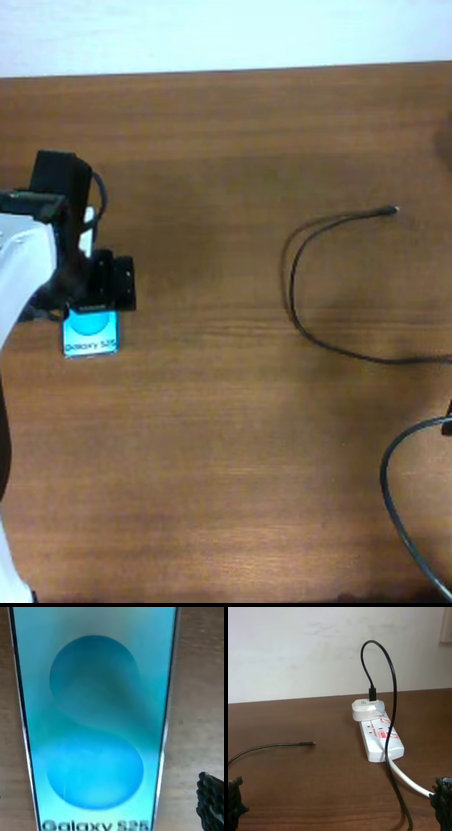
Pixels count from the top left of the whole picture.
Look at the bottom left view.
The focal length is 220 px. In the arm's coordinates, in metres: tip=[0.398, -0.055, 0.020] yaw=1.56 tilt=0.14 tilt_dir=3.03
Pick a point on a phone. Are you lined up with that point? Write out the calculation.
Phone: pixel (94, 704)
Spot straight below the gripper: (95, 762)
Offset right in the image: about 0.000 m
Offset up in the image: about 0.032 m
Image right, in the arm's axes = (cos(yaw), sin(yaw)) = (cos(1.56), sin(1.56)) = (0.011, 1.000)
Image up, in the arm's axes = (-sin(yaw), cos(yaw)) = (-1.000, 0.011)
Move = offset right * image right + offset up * image up = 0.000 * (0.011, 1.000) + 0.032 * (-1.000, 0.011) = (-0.032, 0.000) m
New position = tip + move = (0.398, -0.055) + (-0.032, 0.000) = (0.366, -0.055) m
Length of the move = sqrt((-0.032)^2 + 0.000^2) = 0.032 m
Lined up (within 0.02 m)? 0.032 >= 0.02, so no
